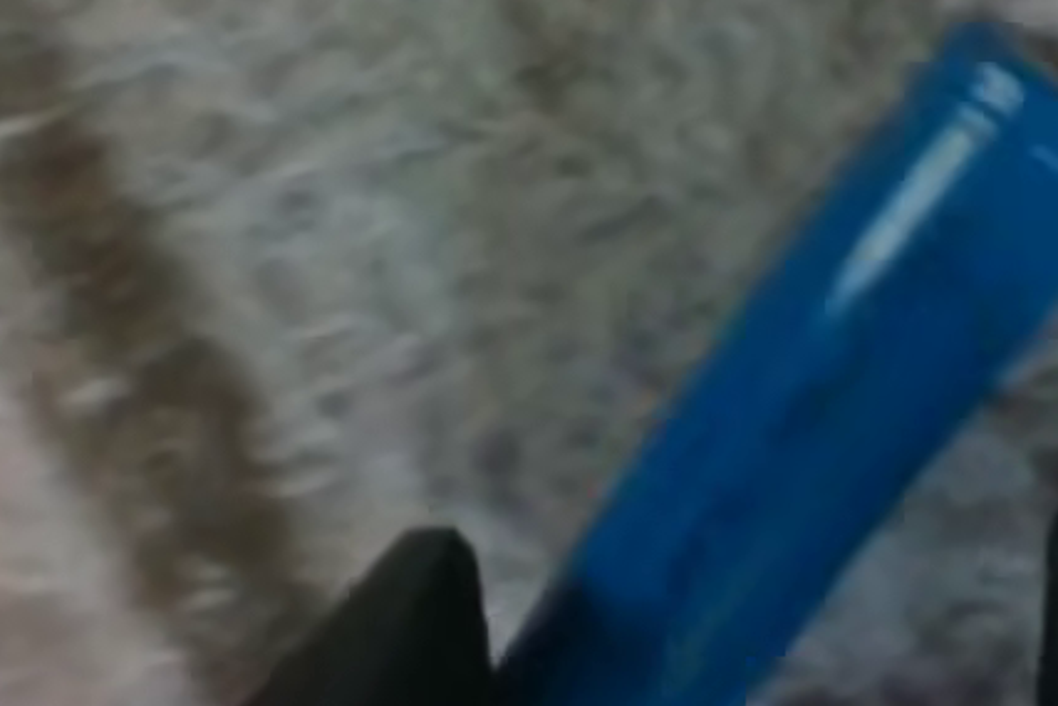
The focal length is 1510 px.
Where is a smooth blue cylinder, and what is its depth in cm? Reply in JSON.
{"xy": [977, 204], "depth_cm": 9.9}
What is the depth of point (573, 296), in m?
0.12
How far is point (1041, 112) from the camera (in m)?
0.10
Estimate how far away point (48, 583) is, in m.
0.14
